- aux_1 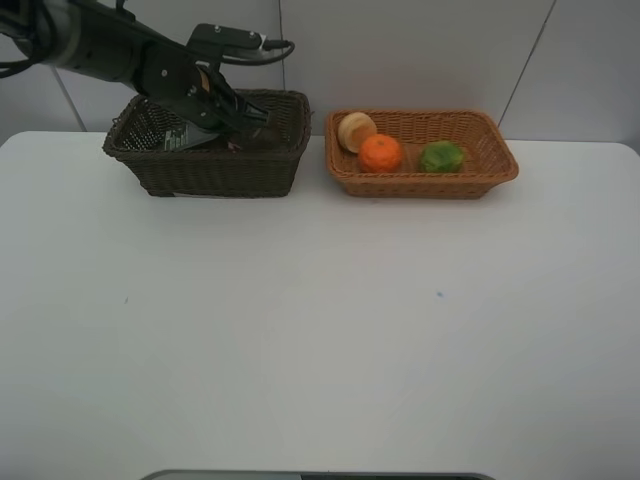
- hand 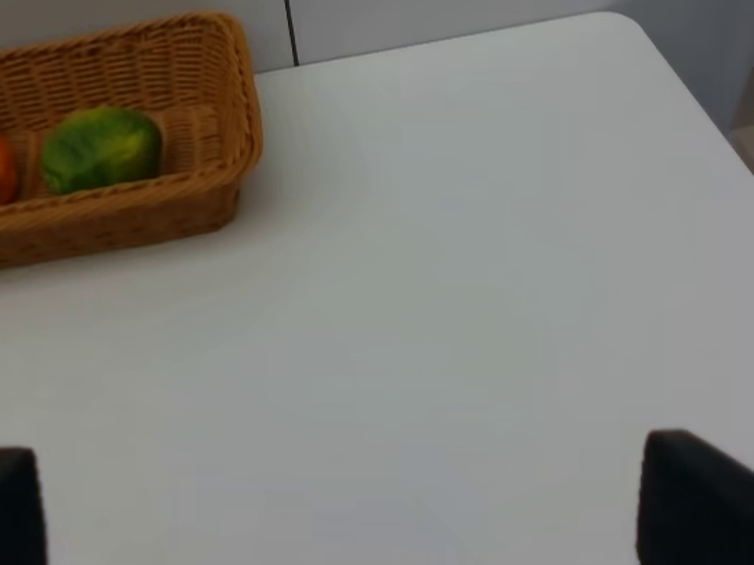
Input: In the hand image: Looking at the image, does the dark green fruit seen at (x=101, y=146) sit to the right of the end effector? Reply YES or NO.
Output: NO
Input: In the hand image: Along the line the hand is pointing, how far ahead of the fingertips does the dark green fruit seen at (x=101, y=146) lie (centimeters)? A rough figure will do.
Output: 42
